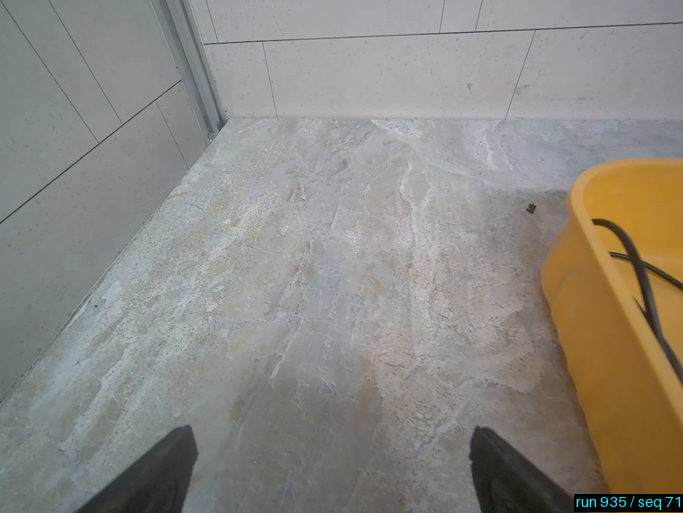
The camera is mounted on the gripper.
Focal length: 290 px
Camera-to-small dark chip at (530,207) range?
Looks like 25.1 cm.
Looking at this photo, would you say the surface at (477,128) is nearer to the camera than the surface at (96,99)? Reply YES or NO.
NO
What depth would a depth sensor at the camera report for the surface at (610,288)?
I'd say 12.1 cm.
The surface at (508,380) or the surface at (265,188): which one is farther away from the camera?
My answer is the surface at (265,188).
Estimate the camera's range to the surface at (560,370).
It's roughly 16.4 cm from the lens.
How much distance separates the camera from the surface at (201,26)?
It's 37.5 cm away.
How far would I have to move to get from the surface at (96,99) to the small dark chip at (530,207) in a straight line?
Looks like 41.2 cm.
